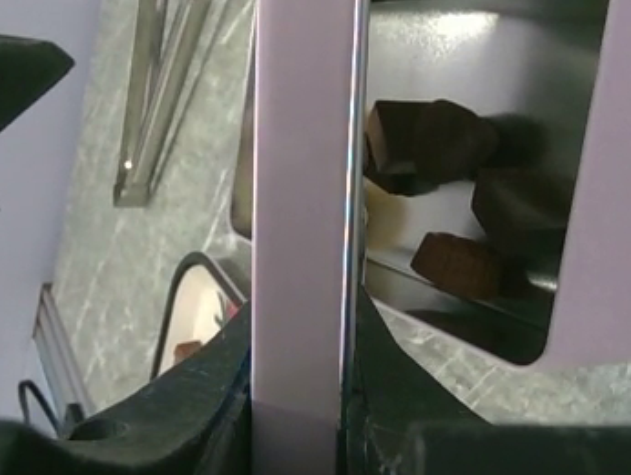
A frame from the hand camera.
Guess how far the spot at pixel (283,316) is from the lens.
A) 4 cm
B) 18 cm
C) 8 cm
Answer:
C)
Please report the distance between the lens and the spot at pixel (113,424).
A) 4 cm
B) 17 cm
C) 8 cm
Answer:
C)
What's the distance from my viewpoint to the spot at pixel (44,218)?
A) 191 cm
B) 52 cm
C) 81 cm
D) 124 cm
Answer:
C)
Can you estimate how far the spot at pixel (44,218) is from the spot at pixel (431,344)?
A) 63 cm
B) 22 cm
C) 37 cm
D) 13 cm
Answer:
A)
